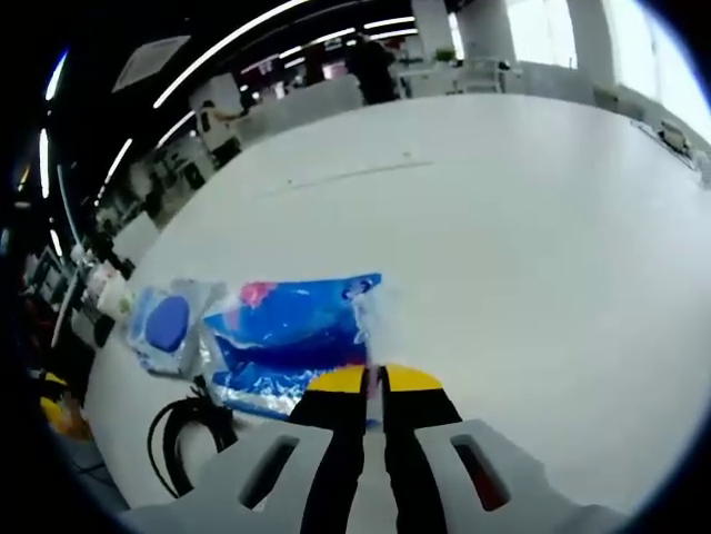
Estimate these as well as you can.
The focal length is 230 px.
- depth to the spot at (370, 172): 309 millimeters
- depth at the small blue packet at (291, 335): 136 millimeters
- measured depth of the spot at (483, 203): 207 millimeters
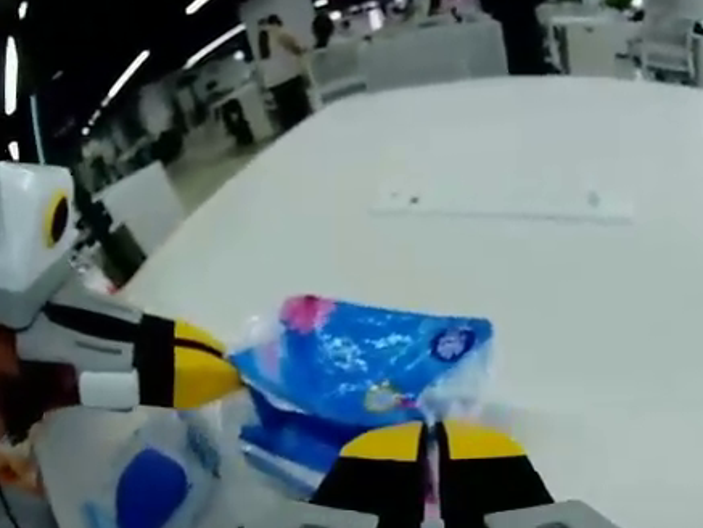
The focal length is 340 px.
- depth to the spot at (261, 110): 3691 millimeters
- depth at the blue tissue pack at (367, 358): 165 millimeters
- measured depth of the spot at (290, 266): 371 millimeters
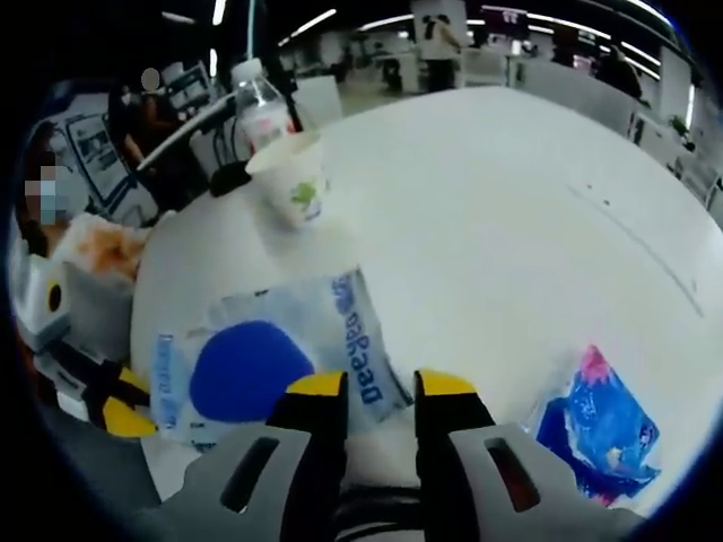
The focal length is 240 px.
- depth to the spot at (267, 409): 118 millimeters
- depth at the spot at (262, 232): 241 millimeters
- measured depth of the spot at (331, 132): 408 millimeters
